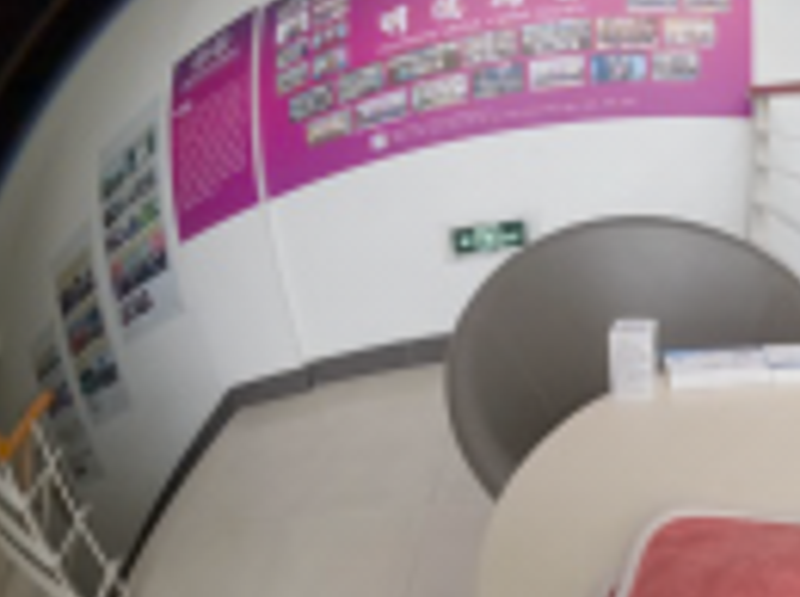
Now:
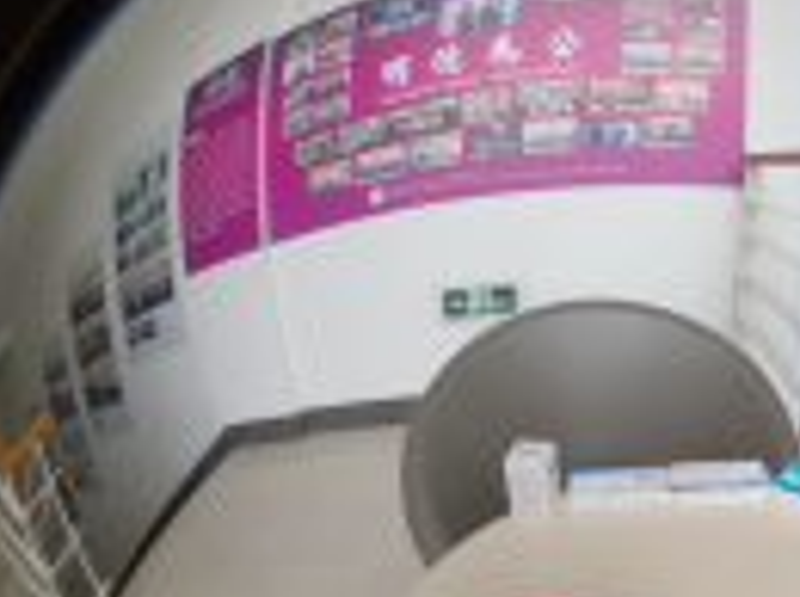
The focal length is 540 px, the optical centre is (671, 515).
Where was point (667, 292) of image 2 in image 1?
[680, 219]
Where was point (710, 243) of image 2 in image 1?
[721, 171]
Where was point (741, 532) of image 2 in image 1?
out of view
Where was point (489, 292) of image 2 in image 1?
[497, 227]
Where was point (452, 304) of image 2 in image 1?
[460, 242]
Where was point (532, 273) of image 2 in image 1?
[542, 206]
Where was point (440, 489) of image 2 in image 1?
[488, 404]
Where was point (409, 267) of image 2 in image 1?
[414, 209]
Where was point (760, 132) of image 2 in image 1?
[767, 66]
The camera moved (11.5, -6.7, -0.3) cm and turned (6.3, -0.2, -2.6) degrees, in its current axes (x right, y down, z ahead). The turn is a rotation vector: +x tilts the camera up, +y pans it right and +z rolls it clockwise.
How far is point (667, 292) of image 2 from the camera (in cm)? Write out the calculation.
Match in image 1: (680, 219)
Lens distortion: too large to triangulate
Depth ≈ 221.8 cm
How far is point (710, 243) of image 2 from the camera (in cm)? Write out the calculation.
Match in image 1: (721, 171)
Lens distortion: too large to triangulate
Depth ≈ 209.1 cm
